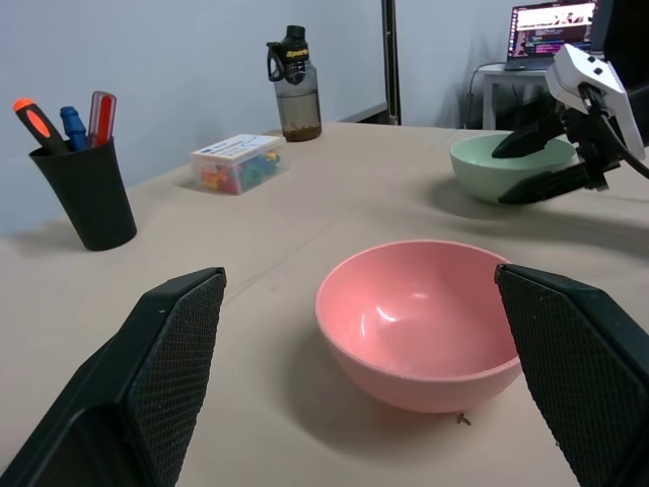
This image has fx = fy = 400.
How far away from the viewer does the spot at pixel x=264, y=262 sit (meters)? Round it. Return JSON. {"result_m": 0.41}
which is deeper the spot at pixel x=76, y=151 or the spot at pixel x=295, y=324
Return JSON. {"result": "spot at pixel x=76, y=151"}
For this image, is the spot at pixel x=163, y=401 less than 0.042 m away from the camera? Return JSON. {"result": false}
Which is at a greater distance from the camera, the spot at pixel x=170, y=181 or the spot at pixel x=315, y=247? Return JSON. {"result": "spot at pixel x=170, y=181"}
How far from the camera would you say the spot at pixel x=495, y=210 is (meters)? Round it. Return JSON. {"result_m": 0.43}
